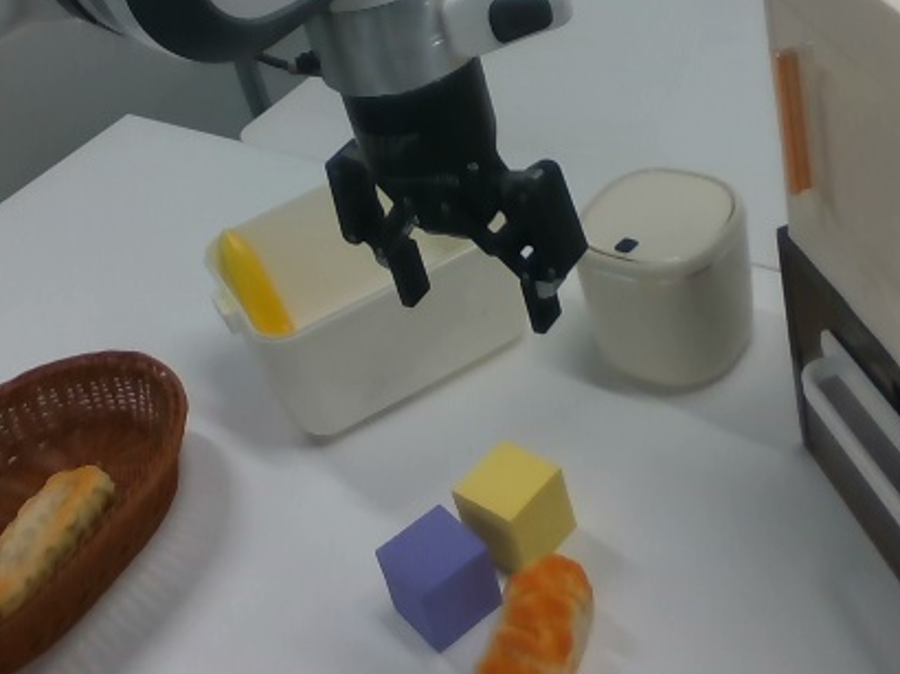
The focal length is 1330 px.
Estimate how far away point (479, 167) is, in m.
0.690
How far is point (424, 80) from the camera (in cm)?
64.6
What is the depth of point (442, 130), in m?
0.668
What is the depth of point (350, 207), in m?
0.762
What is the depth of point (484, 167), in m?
0.691
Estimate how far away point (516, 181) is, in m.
0.687
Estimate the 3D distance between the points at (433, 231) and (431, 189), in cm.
3.1
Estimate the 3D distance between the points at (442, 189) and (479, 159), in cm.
3.5
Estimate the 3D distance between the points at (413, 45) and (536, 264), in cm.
14.8
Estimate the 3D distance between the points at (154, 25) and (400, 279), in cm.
27.0
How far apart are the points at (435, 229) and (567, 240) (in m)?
0.075
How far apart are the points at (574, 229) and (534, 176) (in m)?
0.041
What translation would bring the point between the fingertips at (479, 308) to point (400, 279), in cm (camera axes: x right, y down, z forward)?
-4.6, -1.6, 0.7
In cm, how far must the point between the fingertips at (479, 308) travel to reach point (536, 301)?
5.5
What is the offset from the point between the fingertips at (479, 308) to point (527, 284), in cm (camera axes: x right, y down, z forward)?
2.5, -1.8, -5.2
